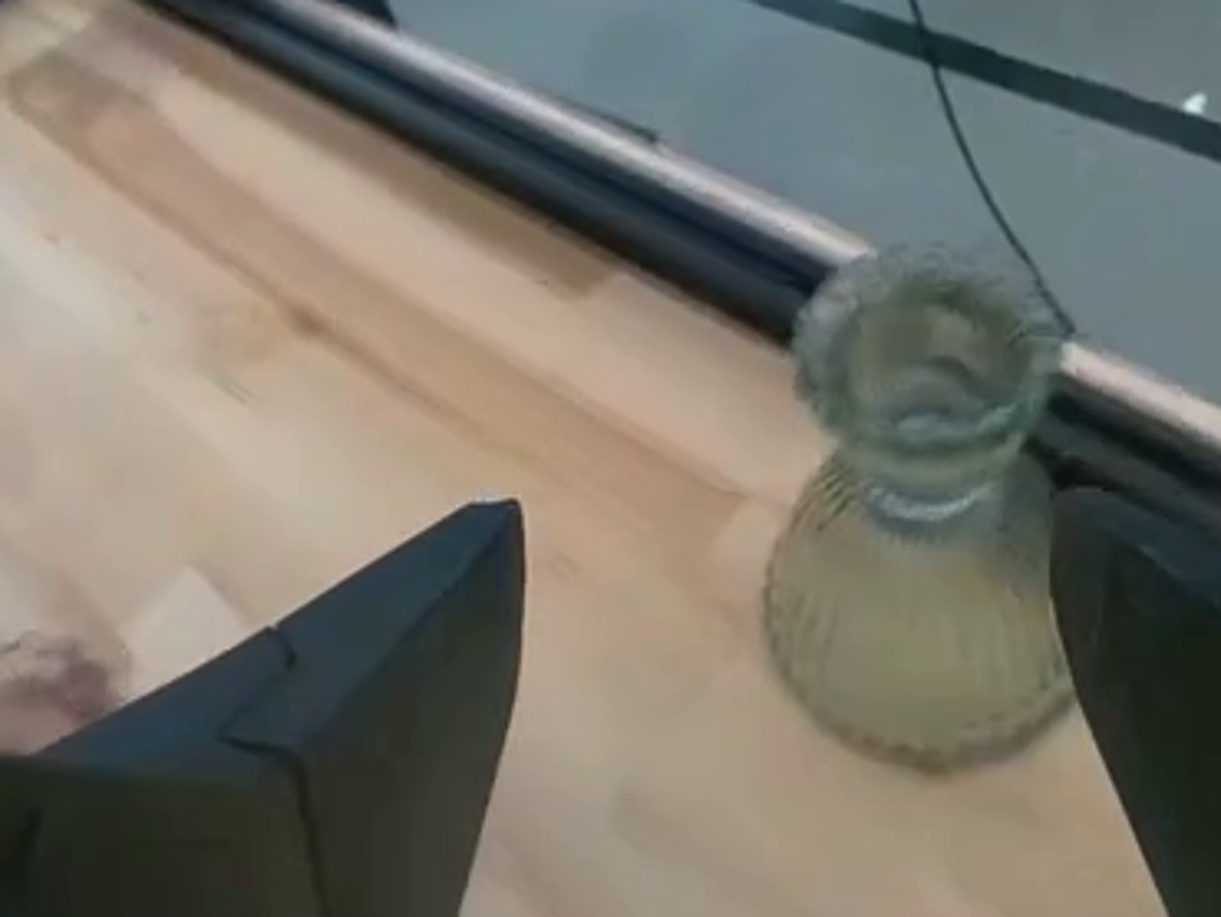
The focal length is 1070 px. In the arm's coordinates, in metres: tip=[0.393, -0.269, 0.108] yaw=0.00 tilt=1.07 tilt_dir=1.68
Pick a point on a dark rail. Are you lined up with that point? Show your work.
Dark rail: at (645, 219)
Going straight down, the gripper lands at: (873, 854)
Gap right in the image ≈ -0.044 m
Gap up in the image ≈ 0.158 m
Image right, in the arm's axes = (cos(yaw), sin(yaw)) = (cos(0.00), sin(0.00)) = (1.000, 0.000)
Image up, in the arm's axes = (-sin(yaw), cos(yaw)) = (0.000, 1.000)
Move = gap right * image right + gap up * image up = -0.044 * (1.000, 0.000) + 0.158 * (0.000, 1.000) = (-0.044, 0.158) m
New position = tip + move = (0.393, -0.269) + (-0.044, 0.158) = (0.349, -0.111) m
Distance to move = sqrt((-0.044)^2 + 0.158^2) = 0.164 m
Lined up (within 0.02 m)? 0.164 >= 0.02, so no
